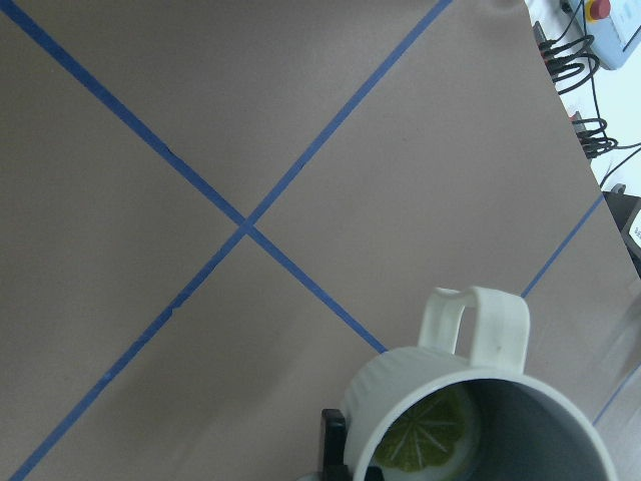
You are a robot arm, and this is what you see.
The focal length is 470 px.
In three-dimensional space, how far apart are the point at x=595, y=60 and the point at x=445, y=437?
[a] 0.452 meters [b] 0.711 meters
b

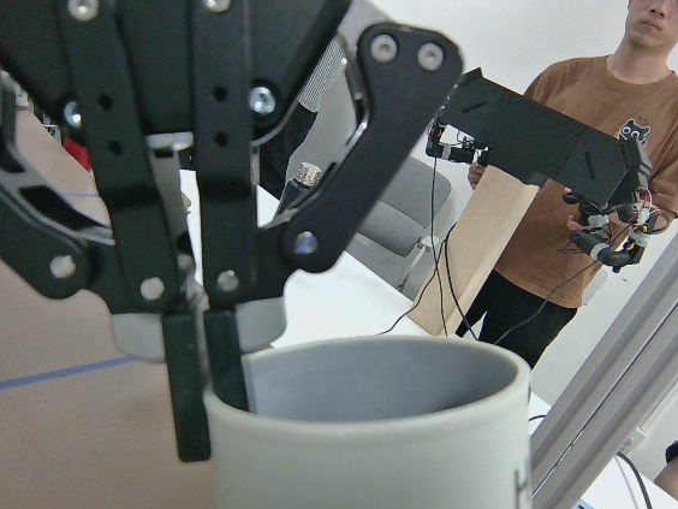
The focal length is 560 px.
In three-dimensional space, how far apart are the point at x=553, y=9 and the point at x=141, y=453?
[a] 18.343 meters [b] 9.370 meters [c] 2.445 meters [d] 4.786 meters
c

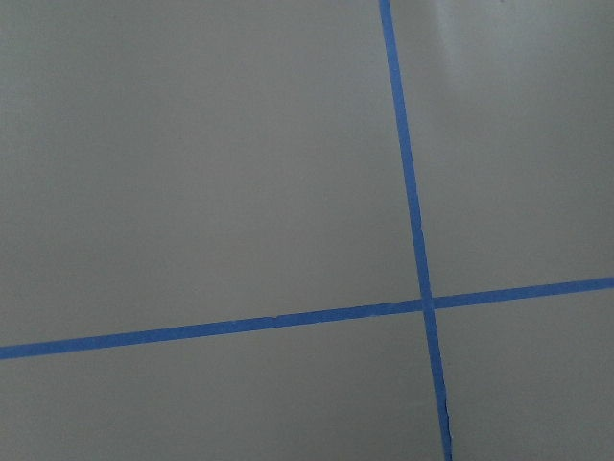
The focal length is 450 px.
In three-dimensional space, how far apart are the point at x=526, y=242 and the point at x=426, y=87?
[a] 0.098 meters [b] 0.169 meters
b

